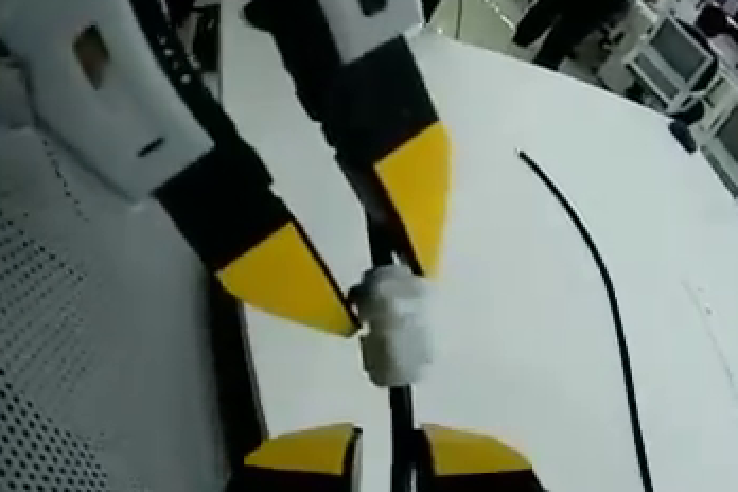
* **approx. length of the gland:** 3.1 cm
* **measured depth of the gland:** 10.8 cm
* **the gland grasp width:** 1.7 cm
